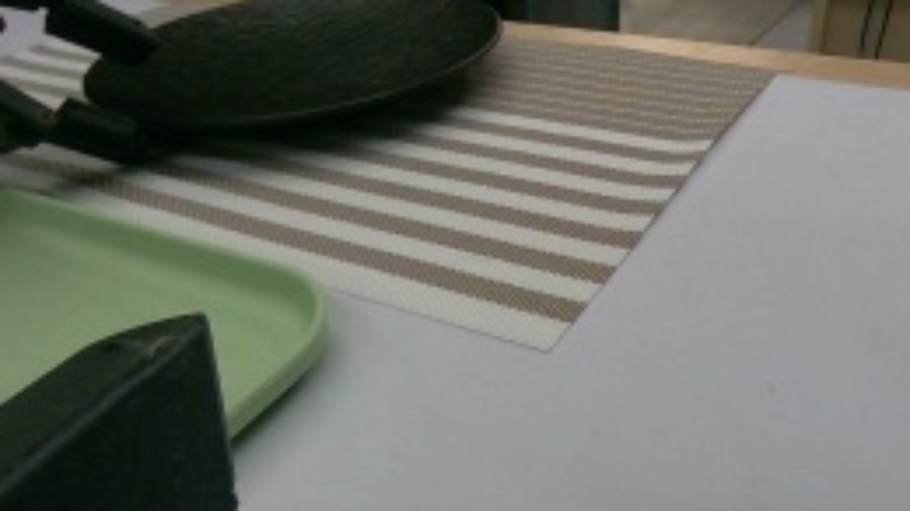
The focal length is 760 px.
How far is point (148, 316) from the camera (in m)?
0.240
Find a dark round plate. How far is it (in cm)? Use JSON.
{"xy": [278, 61], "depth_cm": 42.0}
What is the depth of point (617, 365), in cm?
21.5
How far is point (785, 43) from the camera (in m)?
2.476
